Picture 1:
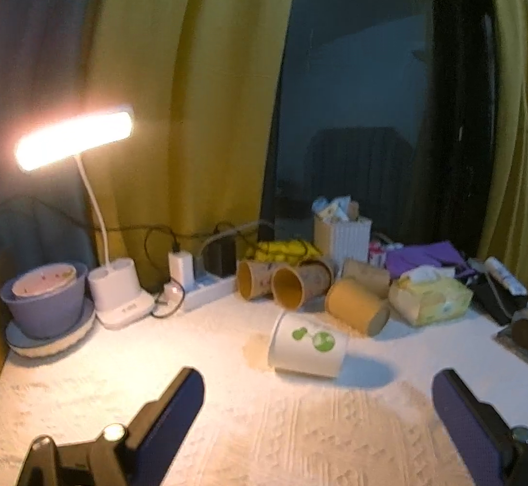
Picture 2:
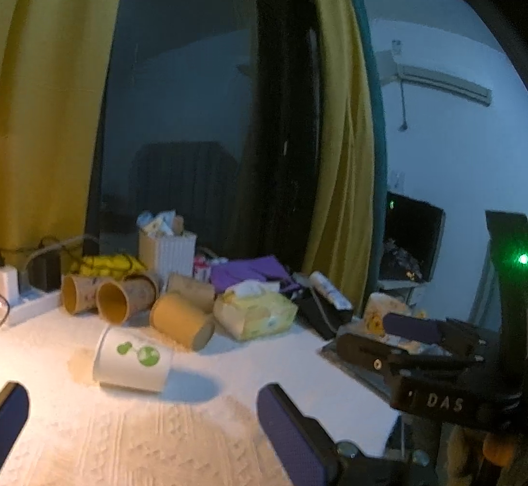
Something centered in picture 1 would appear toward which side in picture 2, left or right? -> left
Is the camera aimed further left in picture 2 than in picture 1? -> no
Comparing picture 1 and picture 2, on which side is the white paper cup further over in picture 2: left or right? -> left
